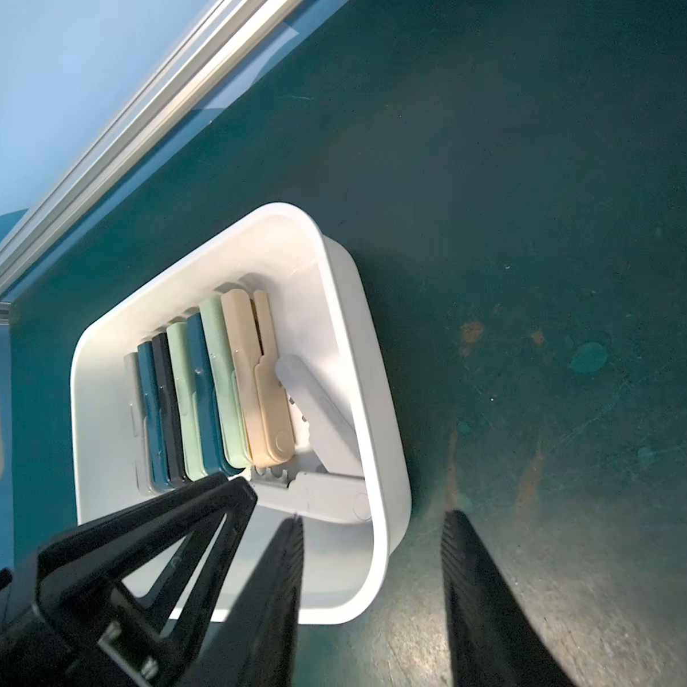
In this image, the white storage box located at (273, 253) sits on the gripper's left.
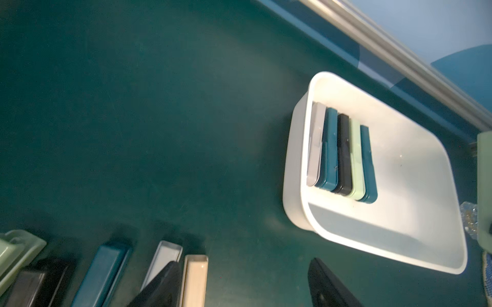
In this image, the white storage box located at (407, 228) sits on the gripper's right.
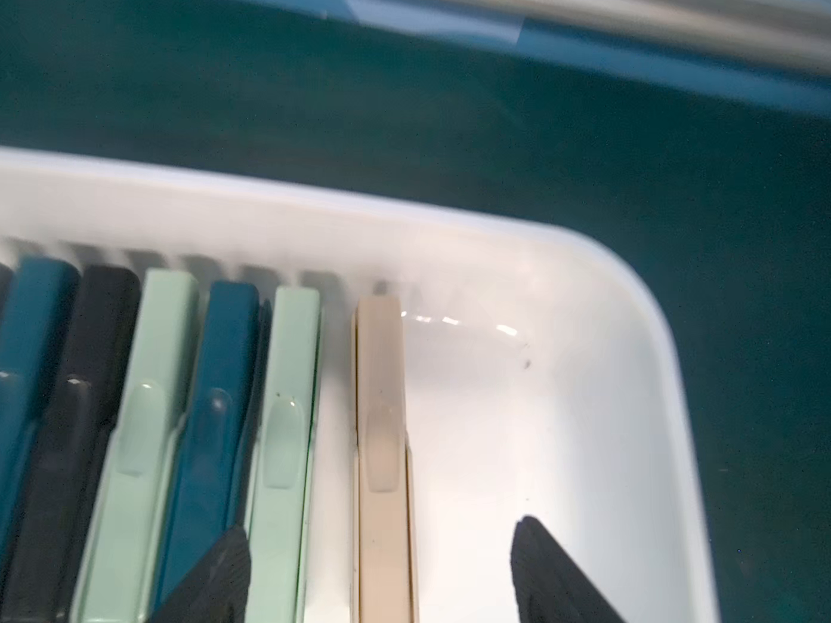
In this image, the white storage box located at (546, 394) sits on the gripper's right.
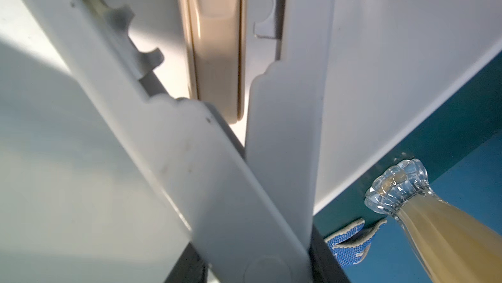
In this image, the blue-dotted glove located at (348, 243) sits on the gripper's right.
